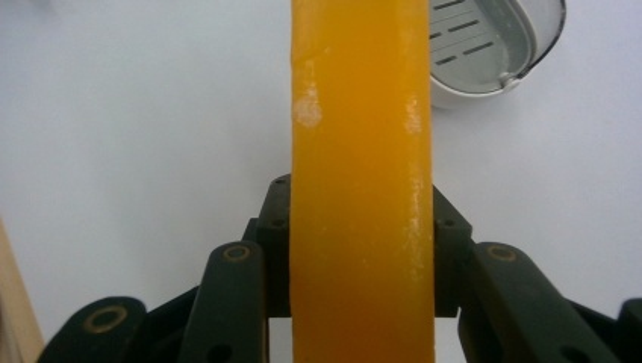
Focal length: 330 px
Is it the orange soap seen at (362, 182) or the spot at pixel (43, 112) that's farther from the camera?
the spot at pixel (43, 112)
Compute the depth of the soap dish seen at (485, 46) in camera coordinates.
roughly 0.192m
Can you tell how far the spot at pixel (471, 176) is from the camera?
roughly 0.212m
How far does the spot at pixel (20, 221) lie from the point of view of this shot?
roughly 0.213m
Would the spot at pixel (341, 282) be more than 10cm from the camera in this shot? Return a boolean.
false
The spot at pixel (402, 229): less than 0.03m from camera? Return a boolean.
false
